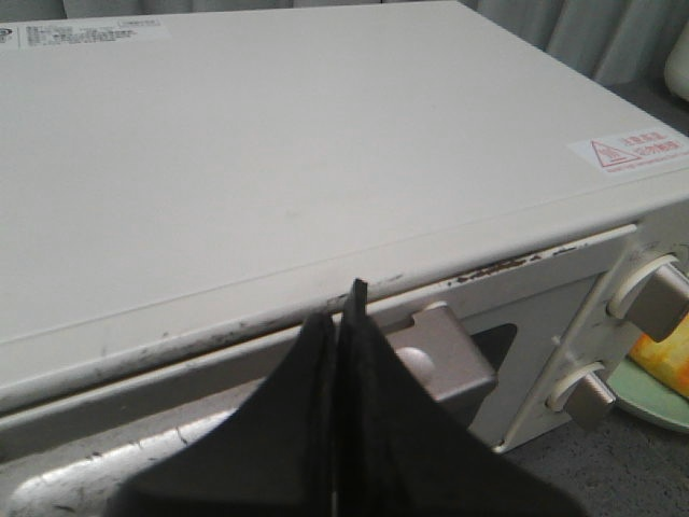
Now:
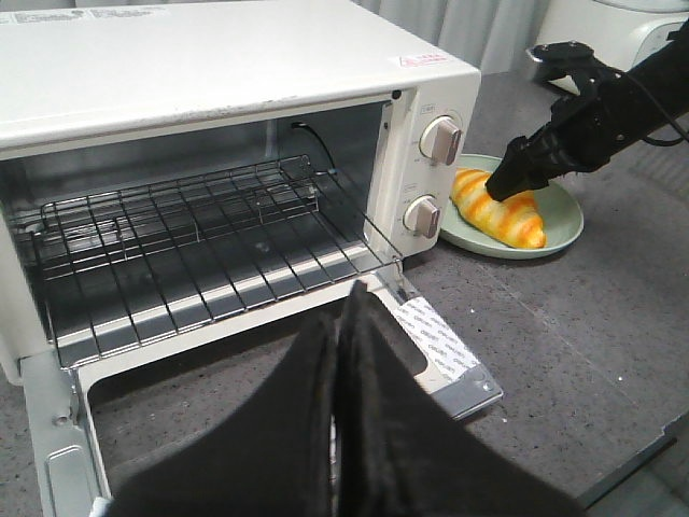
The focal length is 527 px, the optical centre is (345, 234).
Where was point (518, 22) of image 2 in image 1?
[652, 20]
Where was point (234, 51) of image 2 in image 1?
[272, 127]
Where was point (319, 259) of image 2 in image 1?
hidden
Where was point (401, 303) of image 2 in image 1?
out of view
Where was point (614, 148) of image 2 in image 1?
out of view
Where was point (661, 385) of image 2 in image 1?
out of view
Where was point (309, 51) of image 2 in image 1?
[415, 125]
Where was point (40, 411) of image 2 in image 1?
out of view
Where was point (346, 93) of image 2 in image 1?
[505, 252]
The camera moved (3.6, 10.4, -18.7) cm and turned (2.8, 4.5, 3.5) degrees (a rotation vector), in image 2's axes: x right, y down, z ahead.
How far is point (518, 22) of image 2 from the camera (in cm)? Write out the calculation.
Match in image 1: (652, 20)
Lens distortion: small
Corrected for the turn = (652, 20) rotated by (-2.8, -4.5, -3.5) degrees = (582, 41)
Parallax in x = 582 - 518 = 64 px
Pixels from centre = 582 - 345 = 237 px
Depth = (focal length * move right - pixels from centre * move ahead) / parallax = (527 * 3.6 - 237 * (-18.7)) / 64 = (1897.2 - (-4431.9)) / 64 = 6329.1 / 64 = 98.9 cm
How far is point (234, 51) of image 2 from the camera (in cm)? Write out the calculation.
Match in image 1: (272, 127)
Lens distortion: small
Corrected for the turn = (272, 127) rotated by (-2.8, -4.5, -3.5) degrees = (224, 158)
Parallax in y = 158 - 51 = 107 px
Pixels from centre = 158 - 234 = -76 px
Depth = (focal length * move down - pixels from centre * move ahead) / parallax = (527 * 10.4 - (-76) * (-18.7)) / 107 = (5480.8 - 1421.2) / 107 = 4059.6 / 107 = 37.9 cm
